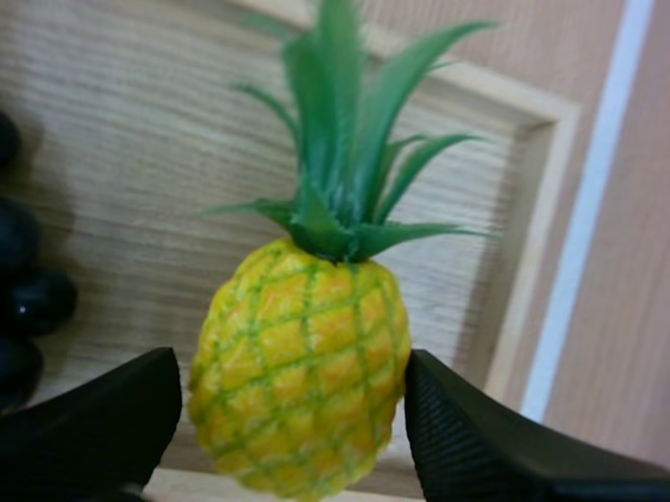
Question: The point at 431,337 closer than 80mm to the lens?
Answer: nope

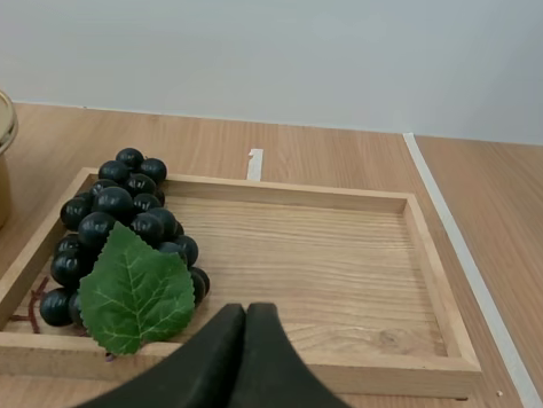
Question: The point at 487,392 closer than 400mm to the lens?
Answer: yep

